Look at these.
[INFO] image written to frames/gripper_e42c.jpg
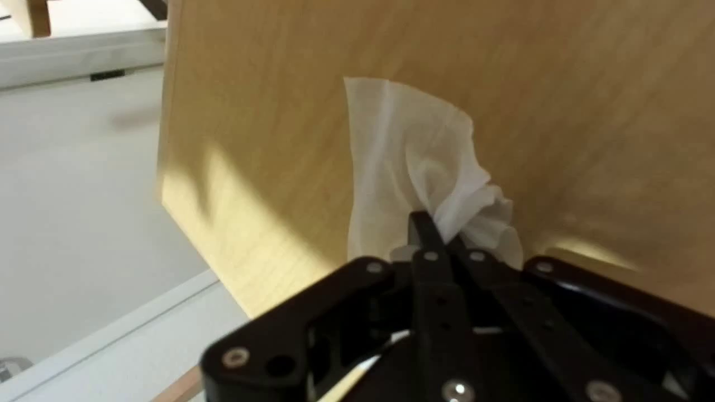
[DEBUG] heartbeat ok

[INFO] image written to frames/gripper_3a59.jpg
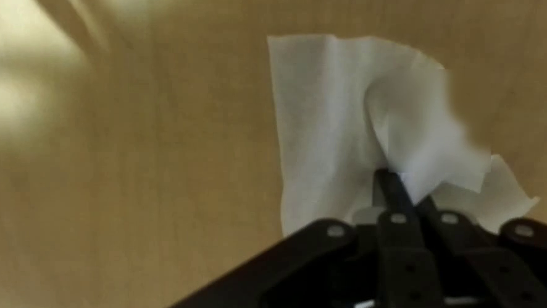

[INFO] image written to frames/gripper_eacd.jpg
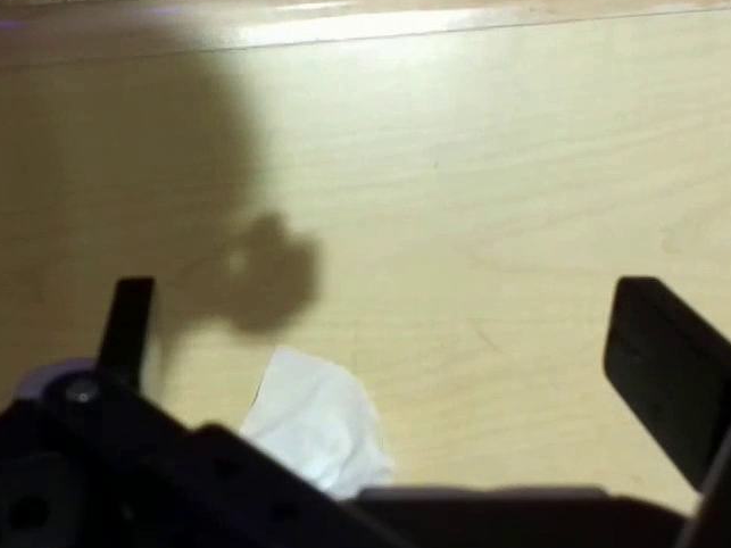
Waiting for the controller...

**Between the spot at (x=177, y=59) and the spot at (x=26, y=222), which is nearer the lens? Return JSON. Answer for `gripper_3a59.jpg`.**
{"result": "spot at (x=177, y=59)"}

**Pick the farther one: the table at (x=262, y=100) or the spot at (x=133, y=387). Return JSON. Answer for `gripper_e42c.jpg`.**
{"result": "spot at (x=133, y=387)"}

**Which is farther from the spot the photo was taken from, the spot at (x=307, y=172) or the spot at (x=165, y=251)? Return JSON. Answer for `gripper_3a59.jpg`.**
{"result": "spot at (x=165, y=251)"}

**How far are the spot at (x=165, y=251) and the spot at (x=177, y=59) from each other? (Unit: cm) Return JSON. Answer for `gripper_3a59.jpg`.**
{"result_cm": 9.5}

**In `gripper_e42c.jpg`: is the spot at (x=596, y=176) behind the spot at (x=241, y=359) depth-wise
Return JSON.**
{"result": true}

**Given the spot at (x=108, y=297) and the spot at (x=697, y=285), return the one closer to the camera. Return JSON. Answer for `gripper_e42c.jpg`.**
{"result": "spot at (x=697, y=285)"}

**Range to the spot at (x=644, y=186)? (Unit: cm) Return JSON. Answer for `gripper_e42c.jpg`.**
{"result_cm": 12.5}

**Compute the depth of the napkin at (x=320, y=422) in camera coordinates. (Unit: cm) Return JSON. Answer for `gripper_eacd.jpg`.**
{"result_cm": 43.0}

